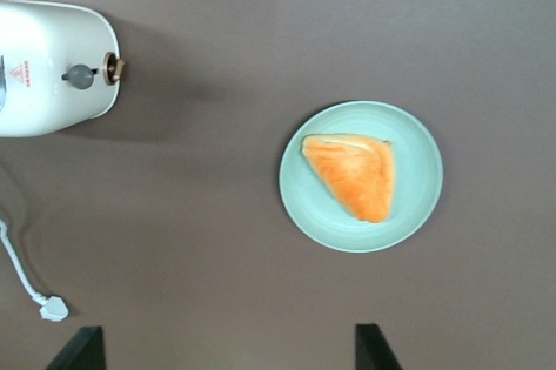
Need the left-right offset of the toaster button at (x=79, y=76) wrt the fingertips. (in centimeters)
left 16.7 cm

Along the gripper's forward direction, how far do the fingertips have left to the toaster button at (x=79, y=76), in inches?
11.5 in

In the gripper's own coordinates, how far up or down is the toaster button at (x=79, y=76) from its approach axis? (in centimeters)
up 10.4 cm

